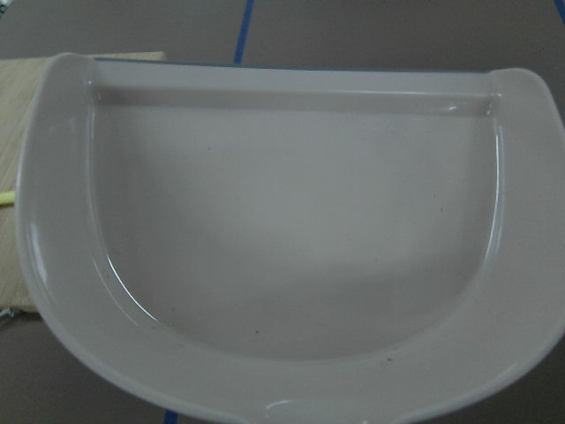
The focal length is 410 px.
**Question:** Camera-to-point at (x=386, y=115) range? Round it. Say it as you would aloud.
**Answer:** twenty-four centimetres

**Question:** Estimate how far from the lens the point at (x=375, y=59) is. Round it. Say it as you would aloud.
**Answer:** fifty centimetres

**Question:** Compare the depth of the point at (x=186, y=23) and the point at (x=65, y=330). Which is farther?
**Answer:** the point at (x=186, y=23)

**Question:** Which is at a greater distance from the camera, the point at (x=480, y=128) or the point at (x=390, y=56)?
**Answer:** the point at (x=390, y=56)

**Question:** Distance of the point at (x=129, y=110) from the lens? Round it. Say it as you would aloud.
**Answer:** twenty-three centimetres

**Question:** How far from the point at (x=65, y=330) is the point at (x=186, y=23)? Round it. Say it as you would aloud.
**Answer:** fifty-one centimetres

